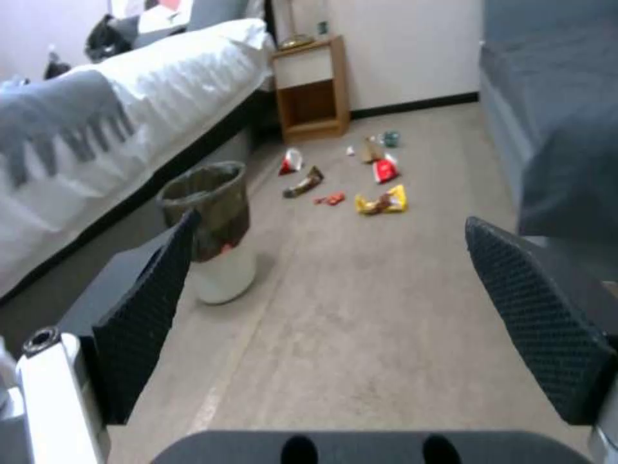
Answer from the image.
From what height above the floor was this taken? 19.0in
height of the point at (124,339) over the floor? 17.5in
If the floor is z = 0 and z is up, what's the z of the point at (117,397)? 17.3in
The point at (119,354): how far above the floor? 17.5in
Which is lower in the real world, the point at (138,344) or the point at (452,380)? The point at (452,380)
